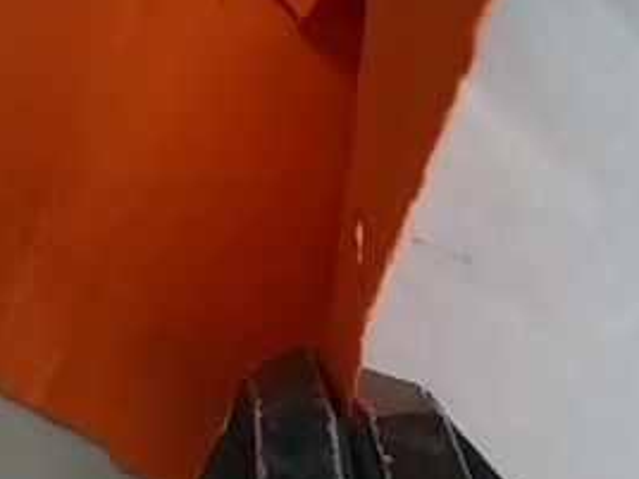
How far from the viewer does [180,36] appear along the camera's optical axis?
0.129 m

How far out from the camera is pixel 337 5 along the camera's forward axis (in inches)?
5.48

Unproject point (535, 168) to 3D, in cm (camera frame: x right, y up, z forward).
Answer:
(4.3, 1.4, 19.1)

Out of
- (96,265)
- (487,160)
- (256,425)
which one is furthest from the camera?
(487,160)

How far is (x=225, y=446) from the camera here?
0.073 metres

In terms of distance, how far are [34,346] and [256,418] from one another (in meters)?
0.032

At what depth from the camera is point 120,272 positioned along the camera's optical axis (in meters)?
0.106

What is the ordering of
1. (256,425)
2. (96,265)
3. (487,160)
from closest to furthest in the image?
(256,425) → (96,265) → (487,160)

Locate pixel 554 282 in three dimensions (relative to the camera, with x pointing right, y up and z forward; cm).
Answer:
(4.4, -0.8, 17.8)

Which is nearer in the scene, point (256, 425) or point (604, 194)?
point (256, 425)

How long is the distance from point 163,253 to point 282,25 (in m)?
0.046

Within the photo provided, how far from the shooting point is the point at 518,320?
6.51 inches

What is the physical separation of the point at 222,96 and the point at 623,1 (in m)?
0.176

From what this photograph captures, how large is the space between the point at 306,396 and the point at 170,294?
0.108ft

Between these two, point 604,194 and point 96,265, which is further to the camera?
point 604,194

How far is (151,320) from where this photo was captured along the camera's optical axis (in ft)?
0.346

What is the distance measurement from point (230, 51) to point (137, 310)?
0.149 feet

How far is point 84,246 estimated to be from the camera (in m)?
0.104

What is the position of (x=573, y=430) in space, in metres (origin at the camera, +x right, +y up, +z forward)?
(0.044, -0.033, 0.164)

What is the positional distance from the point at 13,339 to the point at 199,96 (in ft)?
0.151

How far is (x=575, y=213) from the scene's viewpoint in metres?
0.195

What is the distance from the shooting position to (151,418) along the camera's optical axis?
0.329 feet
